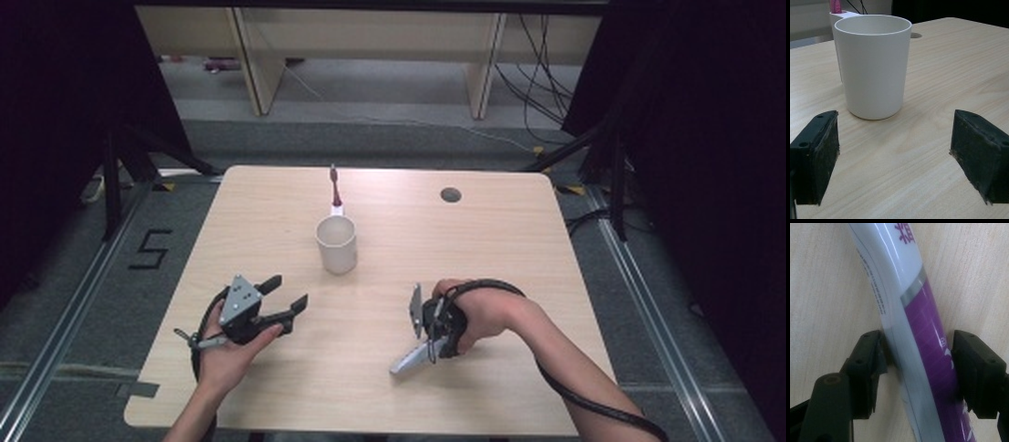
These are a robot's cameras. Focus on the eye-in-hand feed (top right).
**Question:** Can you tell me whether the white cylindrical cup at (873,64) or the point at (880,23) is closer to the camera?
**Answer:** The white cylindrical cup at (873,64) is nearer the lens.

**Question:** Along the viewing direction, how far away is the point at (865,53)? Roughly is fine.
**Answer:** I'd say 0.17 m.

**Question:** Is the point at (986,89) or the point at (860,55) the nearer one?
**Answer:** That's the point at (860,55).

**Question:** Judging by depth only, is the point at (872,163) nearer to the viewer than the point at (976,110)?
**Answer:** yes

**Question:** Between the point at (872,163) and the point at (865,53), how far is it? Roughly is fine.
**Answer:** My estimate is 0.10 m.

